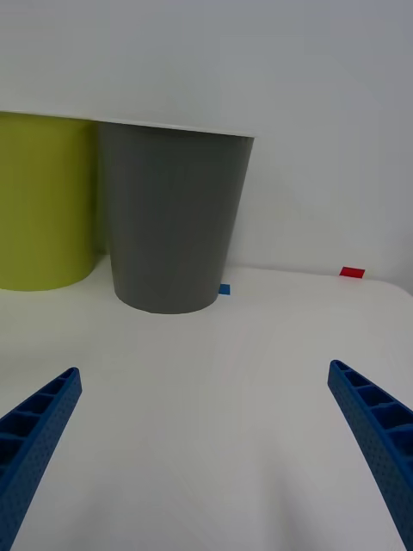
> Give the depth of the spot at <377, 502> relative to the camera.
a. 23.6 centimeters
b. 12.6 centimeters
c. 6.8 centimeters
a
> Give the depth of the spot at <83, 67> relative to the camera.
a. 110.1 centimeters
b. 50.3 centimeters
b
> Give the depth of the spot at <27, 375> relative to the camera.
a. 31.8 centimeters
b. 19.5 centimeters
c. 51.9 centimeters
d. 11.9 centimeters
a
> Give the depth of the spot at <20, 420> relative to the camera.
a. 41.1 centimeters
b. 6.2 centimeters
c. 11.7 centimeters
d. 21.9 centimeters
c
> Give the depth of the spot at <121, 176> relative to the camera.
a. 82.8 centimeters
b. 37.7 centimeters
b
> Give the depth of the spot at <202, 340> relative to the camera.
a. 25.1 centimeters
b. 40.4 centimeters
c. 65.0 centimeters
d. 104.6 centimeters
b
